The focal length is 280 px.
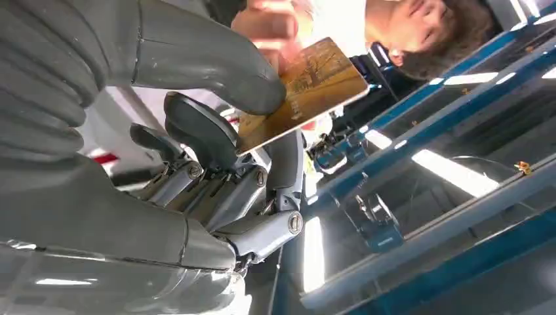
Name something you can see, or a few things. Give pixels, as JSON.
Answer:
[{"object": "card", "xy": [308, 92]}]

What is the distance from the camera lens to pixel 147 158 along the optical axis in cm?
133.6
